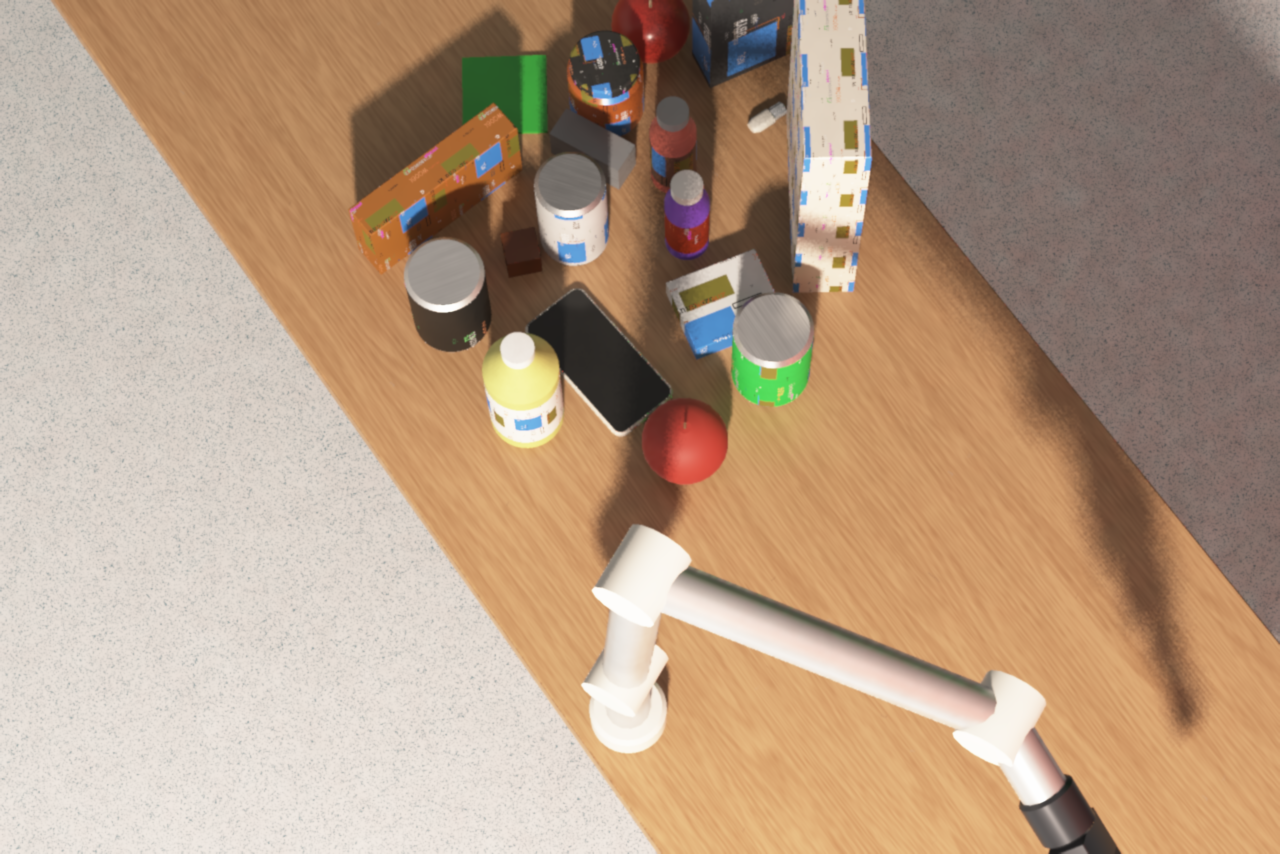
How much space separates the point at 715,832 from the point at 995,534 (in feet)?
1.248

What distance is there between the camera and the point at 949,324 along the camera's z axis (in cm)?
273.1

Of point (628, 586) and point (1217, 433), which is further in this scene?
point (1217, 433)

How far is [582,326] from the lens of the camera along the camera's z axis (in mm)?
2727

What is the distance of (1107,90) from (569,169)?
1.100 meters

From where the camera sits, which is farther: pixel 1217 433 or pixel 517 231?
pixel 1217 433

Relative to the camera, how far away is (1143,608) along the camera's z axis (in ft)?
8.638

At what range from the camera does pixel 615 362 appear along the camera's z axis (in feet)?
8.905

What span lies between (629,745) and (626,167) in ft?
1.866

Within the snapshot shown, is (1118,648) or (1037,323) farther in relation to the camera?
(1037,323)

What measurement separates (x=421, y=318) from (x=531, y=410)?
0.486ft

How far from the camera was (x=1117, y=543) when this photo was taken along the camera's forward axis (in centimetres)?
265.4

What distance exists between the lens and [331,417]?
3.407 m

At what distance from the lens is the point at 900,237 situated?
2762 mm

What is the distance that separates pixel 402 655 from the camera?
10.847 ft

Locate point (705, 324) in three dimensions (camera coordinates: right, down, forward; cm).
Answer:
(6.1, -9.6, 270.6)

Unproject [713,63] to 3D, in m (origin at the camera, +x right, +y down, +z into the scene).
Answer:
(0.071, -0.349, 2.772)

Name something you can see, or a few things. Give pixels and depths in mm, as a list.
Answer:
- box [827, 142]: 2469 mm
- bottle [687, 216]: 2668 mm
